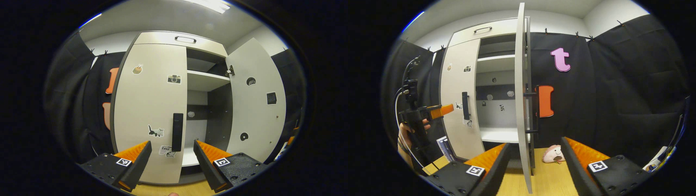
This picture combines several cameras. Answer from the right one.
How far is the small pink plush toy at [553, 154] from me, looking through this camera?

647 mm.

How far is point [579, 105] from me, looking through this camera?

902 mm.

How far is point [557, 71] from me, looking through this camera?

936 mm.

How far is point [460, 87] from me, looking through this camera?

478 mm.

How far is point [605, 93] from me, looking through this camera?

736 mm.

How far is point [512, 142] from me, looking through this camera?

494 mm.

